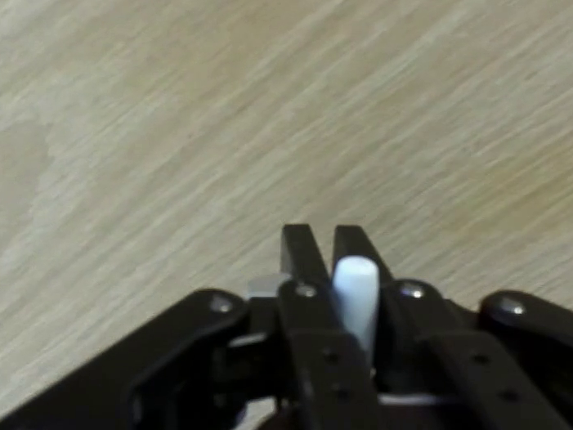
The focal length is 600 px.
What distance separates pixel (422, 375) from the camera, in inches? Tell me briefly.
It's roughly 4.3 inches from the lens.
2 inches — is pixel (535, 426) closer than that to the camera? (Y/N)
N
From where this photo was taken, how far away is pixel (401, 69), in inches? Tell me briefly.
I'd say 7.1 inches.
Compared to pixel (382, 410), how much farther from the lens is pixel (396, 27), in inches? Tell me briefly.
3.5 inches, approximately.
